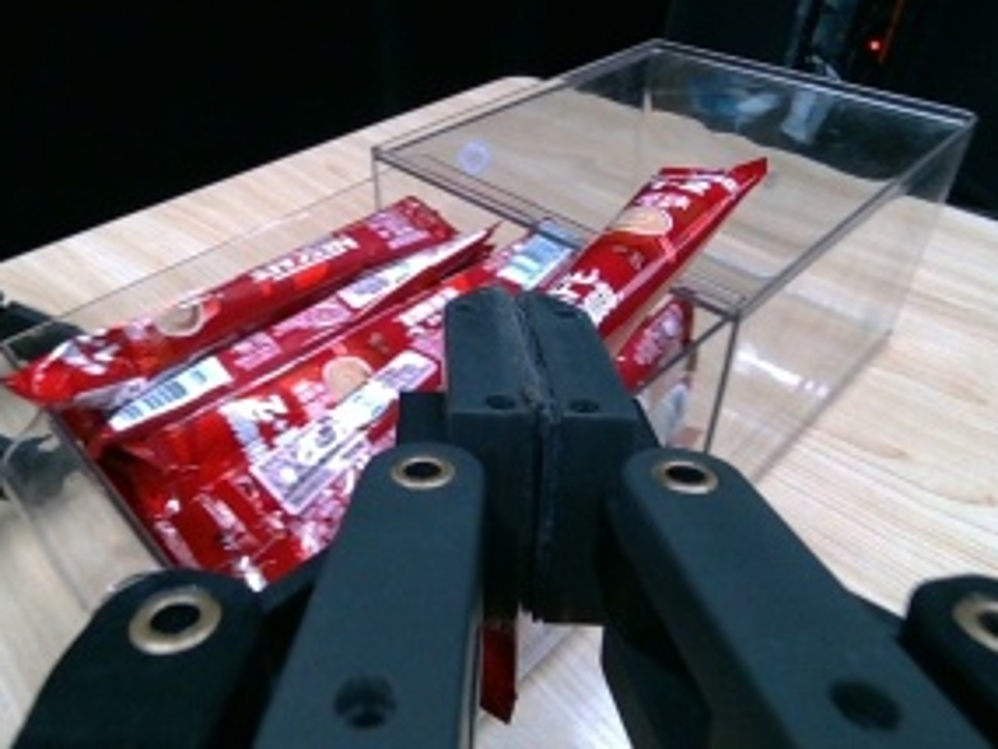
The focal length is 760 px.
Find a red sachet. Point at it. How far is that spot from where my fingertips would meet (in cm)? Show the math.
Where the fingertips would meet: at (507, 372), depth ≈ 11.2 cm
Red sachet: at (99, 369), depth ≈ 20.5 cm
Forward = object depth − fingertip depth = 20.5 − 11.2 = 9.3 cm
Right of the fingertips ≈ -10.3 cm
Down from the fingertips ≈ 0.5 cm
Distance = √(forward² + right² + down²) = √(9.3² + (-10.3)² + 0.5²) = 13.9 cm
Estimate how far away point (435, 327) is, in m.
0.214
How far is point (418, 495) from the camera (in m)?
0.069
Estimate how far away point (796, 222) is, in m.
0.376
